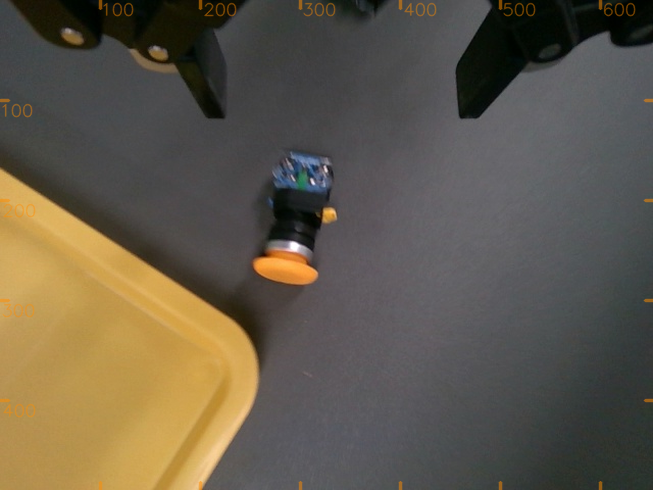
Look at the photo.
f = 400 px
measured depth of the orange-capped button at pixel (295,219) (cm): 23
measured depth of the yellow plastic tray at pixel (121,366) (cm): 23
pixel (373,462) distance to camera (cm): 22
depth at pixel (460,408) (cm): 23
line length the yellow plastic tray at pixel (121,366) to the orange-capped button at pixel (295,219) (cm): 13
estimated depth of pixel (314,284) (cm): 25
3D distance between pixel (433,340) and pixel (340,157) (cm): 13
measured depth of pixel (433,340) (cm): 24
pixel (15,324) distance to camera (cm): 24
